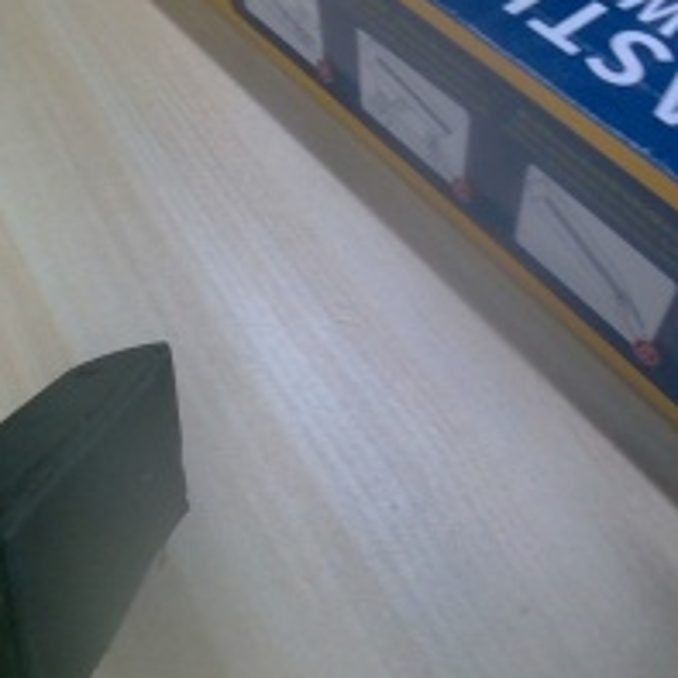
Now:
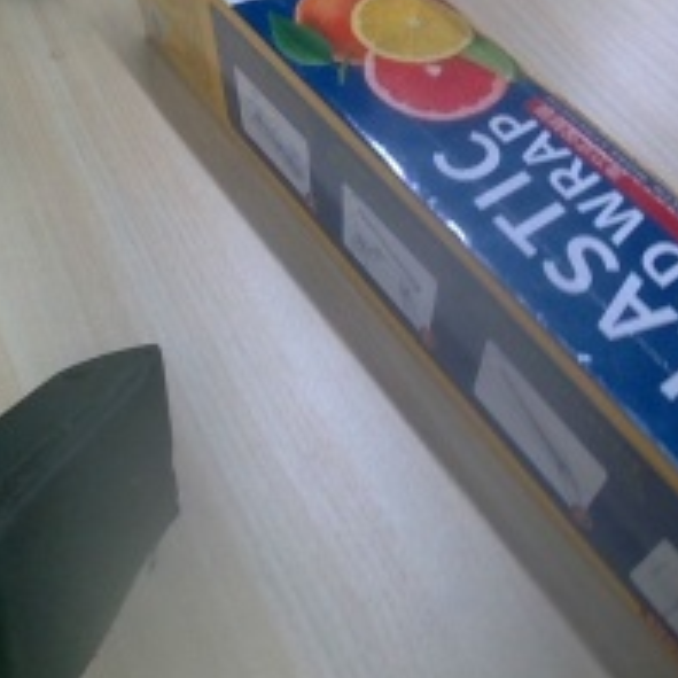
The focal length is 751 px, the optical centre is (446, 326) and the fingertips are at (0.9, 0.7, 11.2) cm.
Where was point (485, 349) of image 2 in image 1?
[527, 177]
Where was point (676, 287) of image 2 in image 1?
out of view
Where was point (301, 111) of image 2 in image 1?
out of view
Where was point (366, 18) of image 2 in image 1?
out of view
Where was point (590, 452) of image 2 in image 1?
[653, 263]
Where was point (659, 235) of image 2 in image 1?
out of view
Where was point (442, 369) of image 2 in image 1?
[478, 225]
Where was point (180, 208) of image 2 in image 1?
[184, 93]
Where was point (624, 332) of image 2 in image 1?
out of view
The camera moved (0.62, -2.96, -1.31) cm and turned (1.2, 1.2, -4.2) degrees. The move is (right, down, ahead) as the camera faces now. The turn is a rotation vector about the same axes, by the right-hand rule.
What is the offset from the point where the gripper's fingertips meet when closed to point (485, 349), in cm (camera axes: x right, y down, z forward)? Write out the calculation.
In image 1: (527, 177)
Lens distortion: small
Corrected for the turn = (527, 177) rotated by (-1.2, -1.2, 4.2) degrees = (521, 199)
Shift in y = 199 − 349 = -150 px
Pixels from centre = 199 − 326 = -127 px
Depth = (focal length × move down − pixels from centre × move ahead) ÷ shift = (751 × (-2.96) − (-127) × (-1.31)) ÷ (-150) = (-2222.96 − 166.37) ÷ (-150) = -2389.33 ÷ (-150) = 15.9 cm
Right of the camera = (x − centre x) × depth ÷ focal length = (485 − 446) × 15.9 ÷ 751 = 0.8 cm
Down from the camera = (y − centre y) × depth ÷ focal length = (349 − 326) × 15.9 ÷ 751 = 0.5 cm
From the fingertips = (right, down, depth) − fingertips = (0.8, 0.5, 15.9) − (0.9, 0.7, 11.2) = (-0.1, -0.2, 4.7) cm
Between the fingers? no
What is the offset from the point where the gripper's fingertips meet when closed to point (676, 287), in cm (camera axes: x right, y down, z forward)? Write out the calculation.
In image 1: out of view, so can't triangulate
Depth ≈ 14.1 cm
Right of the camera = (x − centre x) × depth ÷ focal length = (676 − 446) × 14.1 ÷ 751 = 4.3 cm
Down from the camera = (y − centre y) × depth ÷ focal length = (287 − 326) × 14.1 ÷ 751 = -0.7 cm
From the fingertips = (right, down, depth) − fingertips = (4.3, -0.7, 14.1) − (0.9, 0.7, 11.2) = (3.4, -1.4, 2.9) cm
Between the fingers? no
